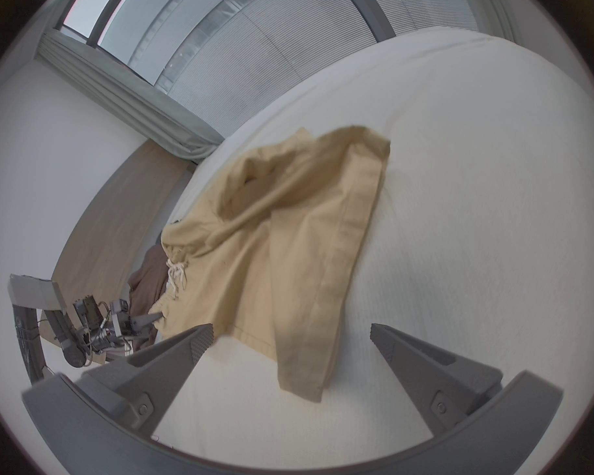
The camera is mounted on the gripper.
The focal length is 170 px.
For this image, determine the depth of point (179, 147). 38.5 inches
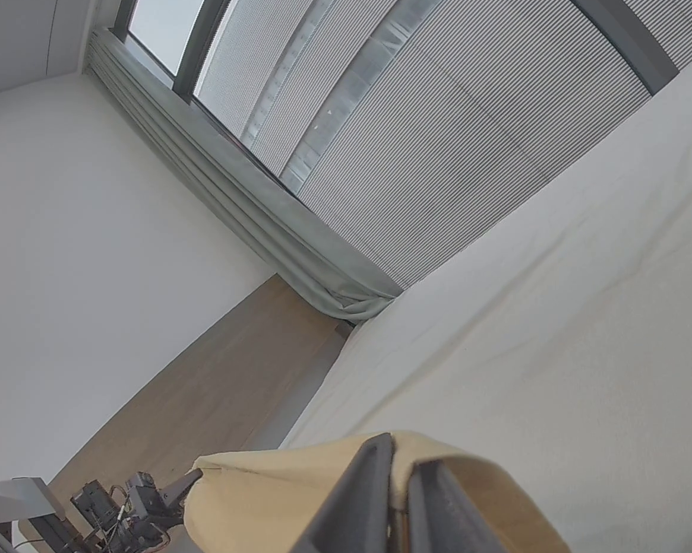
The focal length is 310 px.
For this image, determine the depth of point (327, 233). 53.1 inches
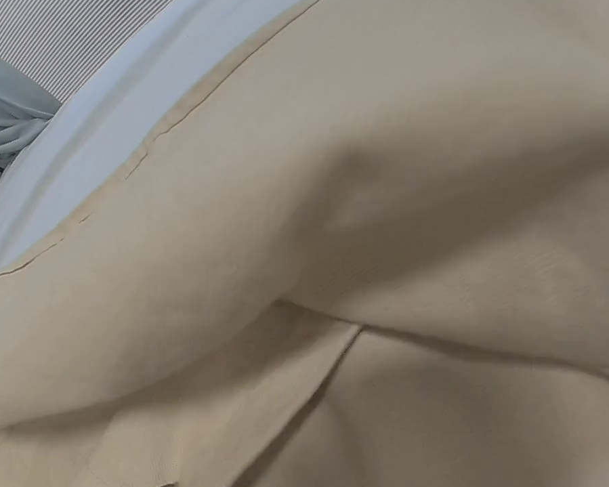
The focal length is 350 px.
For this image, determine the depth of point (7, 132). 31.7 inches
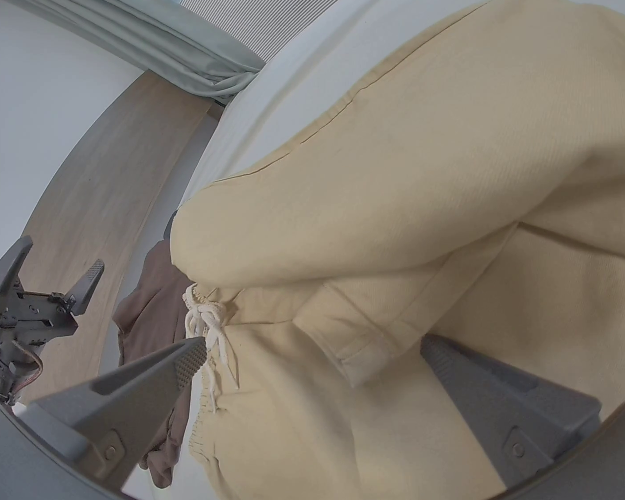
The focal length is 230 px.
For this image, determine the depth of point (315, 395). 4.5 inches
